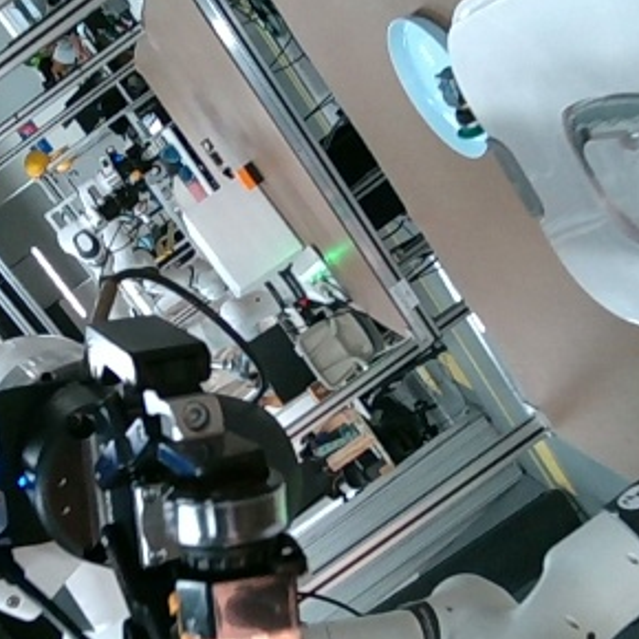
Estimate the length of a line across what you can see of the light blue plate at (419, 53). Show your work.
Actual size: about 17.7 cm
Opposite edges: (406, 18), (460, 152)
Size in the image = sqrt((460 - 406)^2 + (152 - 18)^2) = 144 px
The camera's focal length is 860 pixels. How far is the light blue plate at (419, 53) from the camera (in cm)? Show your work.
Depth = focal length * actual size / size in the image = 860 * 17.7 / 144 = 105.7 cm
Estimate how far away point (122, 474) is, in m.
0.32
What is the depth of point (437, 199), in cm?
132.0
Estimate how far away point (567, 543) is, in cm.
96.9
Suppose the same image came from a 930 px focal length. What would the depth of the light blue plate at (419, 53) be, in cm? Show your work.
Depth = focal length * actual size / size in the image = 930 * 17.7 / 144 = 114.3 cm
